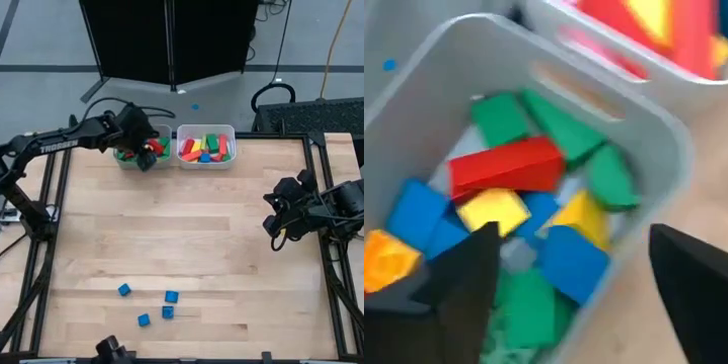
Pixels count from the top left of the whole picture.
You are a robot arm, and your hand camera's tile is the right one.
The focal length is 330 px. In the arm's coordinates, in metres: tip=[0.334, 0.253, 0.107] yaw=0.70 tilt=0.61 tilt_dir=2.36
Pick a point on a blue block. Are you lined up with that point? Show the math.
Blue block: at (573, 266)
Where the gripper would land, going straight down: (574, 253)
Error right in the picture: about -0.001 m
Error up in the picture: about -0.006 m
Picture right, in the arm's axes = (cos(yaw), sin(yaw)) = (cos(0.70), sin(0.70)) = (0.765, 0.644)
Picture up, in the arm's axes = (-sin(yaw), cos(yaw)) = (-0.644, 0.765)
Move = error right * picture right + error up * picture up = -0.001 * (0.765, 0.644) + (-0.006) * (-0.644, 0.765) = (0.003, -0.005) m
Target = tip + move = (0.334, 0.253) + (0.003, -0.005) = (0.337, 0.248) m
Distance to move = sqrt(0.003^2 + (-0.005)^2) = 0.006 m
Lined up (within 0.02 m)? 0.006 < 0.02, so yes
